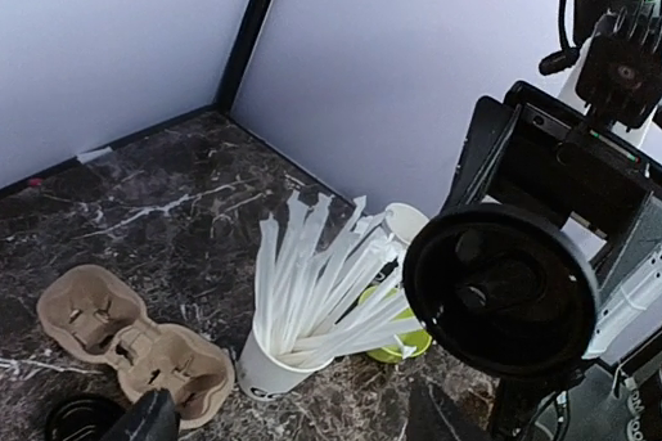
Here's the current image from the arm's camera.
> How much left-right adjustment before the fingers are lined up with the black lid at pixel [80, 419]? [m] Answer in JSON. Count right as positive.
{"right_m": -0.196}
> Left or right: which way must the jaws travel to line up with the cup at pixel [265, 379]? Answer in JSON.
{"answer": "left"}
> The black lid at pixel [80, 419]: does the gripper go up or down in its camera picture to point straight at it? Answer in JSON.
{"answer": "down"}
